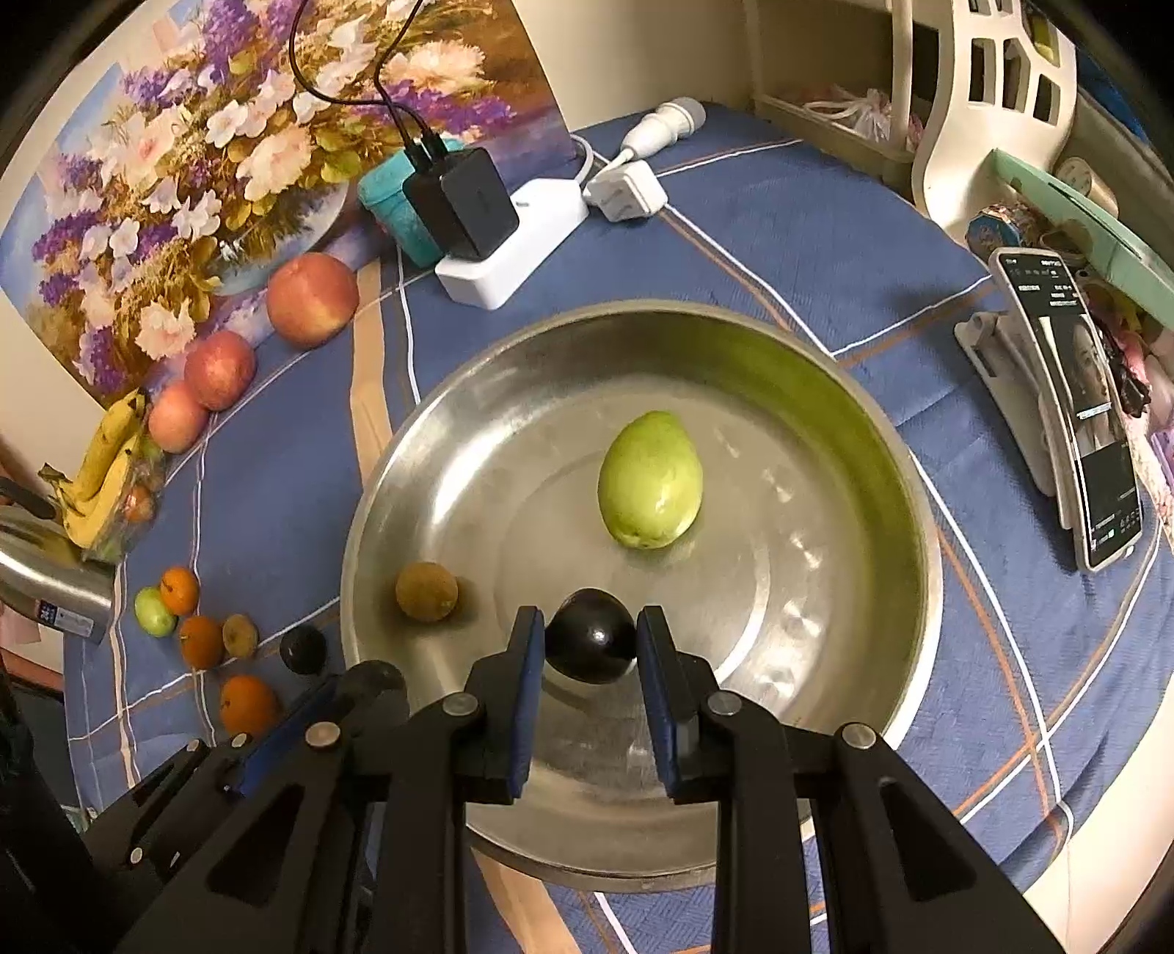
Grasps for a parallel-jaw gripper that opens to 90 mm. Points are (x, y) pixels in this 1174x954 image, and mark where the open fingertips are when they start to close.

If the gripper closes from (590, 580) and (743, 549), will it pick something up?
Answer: No

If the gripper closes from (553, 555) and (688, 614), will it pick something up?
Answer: No

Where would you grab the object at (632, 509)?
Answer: [[580, 494], [728, 485]]

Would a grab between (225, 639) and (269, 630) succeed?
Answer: Yes

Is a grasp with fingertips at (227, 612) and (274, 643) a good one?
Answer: Yes

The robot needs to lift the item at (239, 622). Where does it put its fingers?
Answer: [[230, 680], [261, 591]]

